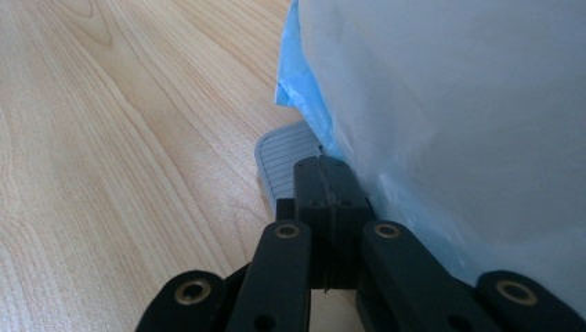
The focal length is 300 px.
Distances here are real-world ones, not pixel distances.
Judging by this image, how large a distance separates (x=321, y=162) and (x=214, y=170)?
0.055 m

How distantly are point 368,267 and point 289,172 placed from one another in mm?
54

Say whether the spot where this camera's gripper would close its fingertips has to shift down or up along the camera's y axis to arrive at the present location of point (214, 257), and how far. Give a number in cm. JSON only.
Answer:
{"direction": "down", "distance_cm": 2.8}

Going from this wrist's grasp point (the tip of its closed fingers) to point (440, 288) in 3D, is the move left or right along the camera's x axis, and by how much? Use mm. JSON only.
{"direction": "right", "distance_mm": 17}

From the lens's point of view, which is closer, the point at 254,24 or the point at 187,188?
the point at 187,188

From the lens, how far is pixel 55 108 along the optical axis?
5.98 inches

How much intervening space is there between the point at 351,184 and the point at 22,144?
151mm

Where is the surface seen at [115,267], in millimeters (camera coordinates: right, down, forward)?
(-64, 37, 107)

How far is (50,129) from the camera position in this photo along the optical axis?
14.3 centimetres

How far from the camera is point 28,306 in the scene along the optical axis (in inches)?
3.88

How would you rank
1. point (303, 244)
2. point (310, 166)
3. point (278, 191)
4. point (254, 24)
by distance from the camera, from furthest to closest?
point (254, 24) → point (278, 191) → point (310, 166) → point (303, 244)

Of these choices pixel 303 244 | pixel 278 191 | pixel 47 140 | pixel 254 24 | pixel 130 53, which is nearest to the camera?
pixel 303 244

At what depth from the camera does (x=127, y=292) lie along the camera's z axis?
103mm

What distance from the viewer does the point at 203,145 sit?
0.143m

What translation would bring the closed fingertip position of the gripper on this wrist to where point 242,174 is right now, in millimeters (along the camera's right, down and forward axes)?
(-31, -2, 22)

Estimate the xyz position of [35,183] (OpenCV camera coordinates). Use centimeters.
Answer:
(-10.9, 0.7, 12.6)

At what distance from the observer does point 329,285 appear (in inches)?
3.11

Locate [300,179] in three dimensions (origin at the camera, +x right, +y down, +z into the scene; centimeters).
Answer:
(0.2, 0.4, 9.1)

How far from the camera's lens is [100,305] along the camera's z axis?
0.100 meters

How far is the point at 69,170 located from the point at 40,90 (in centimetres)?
6.3

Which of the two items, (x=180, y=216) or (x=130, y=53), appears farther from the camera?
(x=130, y=53)

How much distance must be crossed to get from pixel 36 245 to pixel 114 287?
36 millimetres

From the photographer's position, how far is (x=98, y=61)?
0.176m

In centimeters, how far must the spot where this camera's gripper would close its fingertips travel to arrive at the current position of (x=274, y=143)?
3.2

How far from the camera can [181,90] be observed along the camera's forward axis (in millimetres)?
165

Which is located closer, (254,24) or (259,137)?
(259,137)

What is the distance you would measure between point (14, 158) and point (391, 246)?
0.161 metres
